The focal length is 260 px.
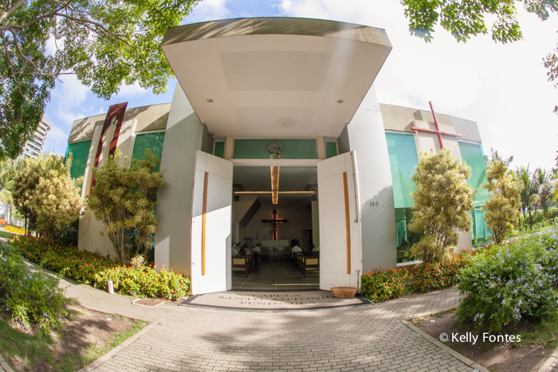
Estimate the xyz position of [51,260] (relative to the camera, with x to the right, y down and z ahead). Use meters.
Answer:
(-6.51, 2.14, 7.33)

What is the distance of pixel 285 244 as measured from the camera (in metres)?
16.3

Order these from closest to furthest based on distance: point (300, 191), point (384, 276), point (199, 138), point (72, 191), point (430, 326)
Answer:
1. point (430, 326)
2. point (384, 276)
3. point (199, 138)
4. point (72, 191)
5. point (300, 191)

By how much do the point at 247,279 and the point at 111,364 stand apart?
5.43 metres

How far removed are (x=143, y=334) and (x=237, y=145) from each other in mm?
5193

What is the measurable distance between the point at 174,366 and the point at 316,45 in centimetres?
494

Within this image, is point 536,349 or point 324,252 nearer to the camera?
point 536,349

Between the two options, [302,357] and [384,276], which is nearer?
[302,357]

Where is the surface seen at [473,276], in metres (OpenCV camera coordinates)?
(2.59, 1.20, 3.42)

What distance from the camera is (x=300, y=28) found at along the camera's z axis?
402 centimetres

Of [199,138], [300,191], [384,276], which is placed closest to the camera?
[384,276]

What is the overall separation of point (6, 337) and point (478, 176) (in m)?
11.9

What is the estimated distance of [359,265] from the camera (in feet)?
19.7

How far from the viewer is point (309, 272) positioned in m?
9.55

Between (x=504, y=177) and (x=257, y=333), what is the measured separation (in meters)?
8.31

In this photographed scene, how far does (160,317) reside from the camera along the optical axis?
14.7ft

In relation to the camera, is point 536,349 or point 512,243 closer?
point 536,349

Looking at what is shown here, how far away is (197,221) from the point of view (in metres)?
6.10

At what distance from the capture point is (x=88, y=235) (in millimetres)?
8391

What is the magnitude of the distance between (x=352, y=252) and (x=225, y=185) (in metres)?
3.69

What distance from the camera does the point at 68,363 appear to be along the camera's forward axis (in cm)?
286

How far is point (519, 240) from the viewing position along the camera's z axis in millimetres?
4176

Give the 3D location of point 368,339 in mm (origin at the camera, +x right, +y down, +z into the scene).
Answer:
(1251, 2147, 3574)
